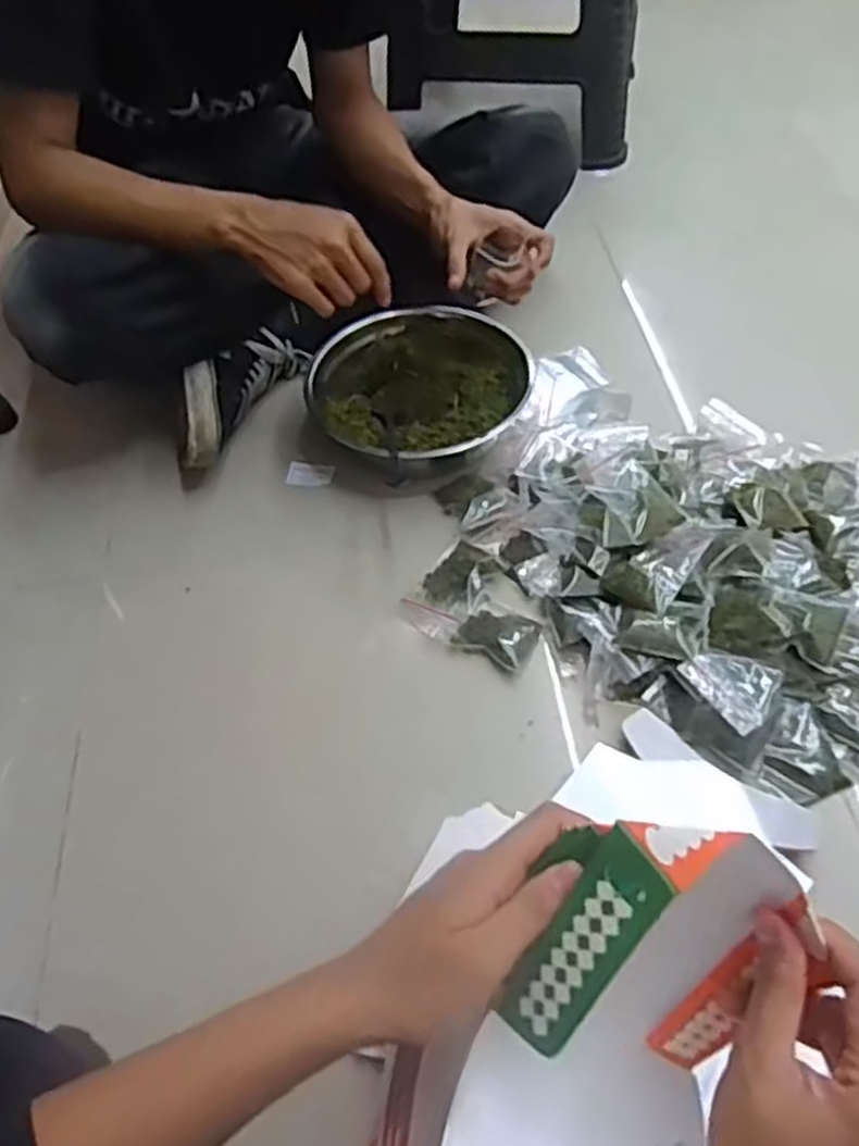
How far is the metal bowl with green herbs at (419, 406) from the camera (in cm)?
90.7
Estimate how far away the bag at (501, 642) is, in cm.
76.0
